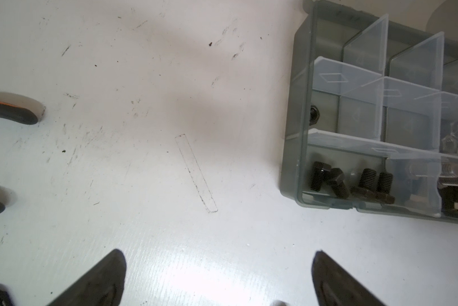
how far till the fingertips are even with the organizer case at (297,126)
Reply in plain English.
In the gripper's forward direction, the gap from the tips to the organizer case at (297,126) measures 127 mm.
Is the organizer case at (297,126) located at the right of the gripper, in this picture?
Yes.
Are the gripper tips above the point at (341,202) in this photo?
No.
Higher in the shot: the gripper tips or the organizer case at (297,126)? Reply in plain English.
The organizer case at (297,126) is higher in the shot.
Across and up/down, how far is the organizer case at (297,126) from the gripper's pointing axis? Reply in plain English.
In the gripper's own frame, pointing the fingers straight at the organizer case at (297,126) calls for a shift of 82 mm to the right and 23 mm up.
